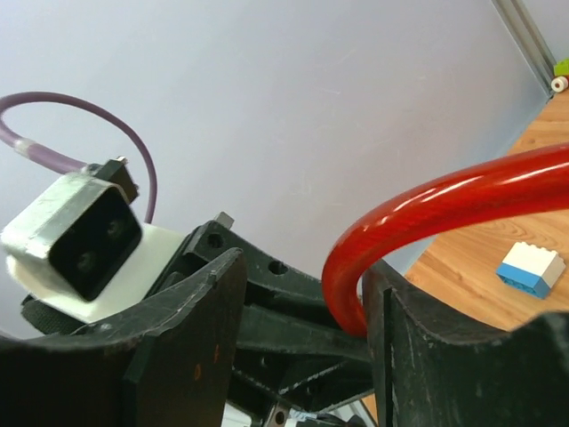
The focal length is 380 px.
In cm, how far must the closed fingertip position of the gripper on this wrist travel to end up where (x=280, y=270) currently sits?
3.9

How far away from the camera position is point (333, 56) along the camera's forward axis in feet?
2.114

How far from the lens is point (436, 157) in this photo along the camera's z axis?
2.429 ft

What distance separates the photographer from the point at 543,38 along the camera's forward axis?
0.695 metres

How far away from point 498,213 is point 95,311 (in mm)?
164

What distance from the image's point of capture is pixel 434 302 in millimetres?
89

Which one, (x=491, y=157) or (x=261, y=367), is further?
(x=491, y=157)

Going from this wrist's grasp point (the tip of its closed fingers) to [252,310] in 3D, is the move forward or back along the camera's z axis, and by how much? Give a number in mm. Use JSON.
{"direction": "forward", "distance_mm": 20}

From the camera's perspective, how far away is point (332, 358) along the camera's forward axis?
160 mm

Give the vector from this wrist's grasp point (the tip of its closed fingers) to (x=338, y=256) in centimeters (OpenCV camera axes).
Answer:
(0.9, -0.4, -3.8)

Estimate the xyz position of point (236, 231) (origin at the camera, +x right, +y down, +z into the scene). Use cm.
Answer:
(-8.3, 3.2, 68.8)

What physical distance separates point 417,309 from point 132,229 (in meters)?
0.145

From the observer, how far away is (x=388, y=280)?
104 mm

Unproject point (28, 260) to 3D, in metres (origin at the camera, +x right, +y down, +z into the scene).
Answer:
(-0.096, 0.018, 0.151)

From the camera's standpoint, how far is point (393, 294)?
93 mm

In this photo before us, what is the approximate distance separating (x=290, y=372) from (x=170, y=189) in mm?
511

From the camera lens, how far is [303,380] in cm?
17.6

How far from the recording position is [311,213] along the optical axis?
71.1 cm

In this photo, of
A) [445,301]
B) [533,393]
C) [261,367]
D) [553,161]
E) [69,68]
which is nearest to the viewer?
[533,393]

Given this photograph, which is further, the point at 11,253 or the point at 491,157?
the point at 491,157

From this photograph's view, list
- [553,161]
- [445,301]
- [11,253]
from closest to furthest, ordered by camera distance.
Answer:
[553,161] → [11,253] → [445,301]

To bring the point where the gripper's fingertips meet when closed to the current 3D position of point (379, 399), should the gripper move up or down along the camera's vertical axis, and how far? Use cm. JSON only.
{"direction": "down", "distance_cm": 3.3}

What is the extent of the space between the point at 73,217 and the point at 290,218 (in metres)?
0.558

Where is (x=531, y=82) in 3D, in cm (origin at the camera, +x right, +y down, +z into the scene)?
(51.4, -27.3, 74.5)

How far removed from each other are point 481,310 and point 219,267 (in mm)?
541

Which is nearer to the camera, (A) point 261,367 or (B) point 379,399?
(B) point 379,399
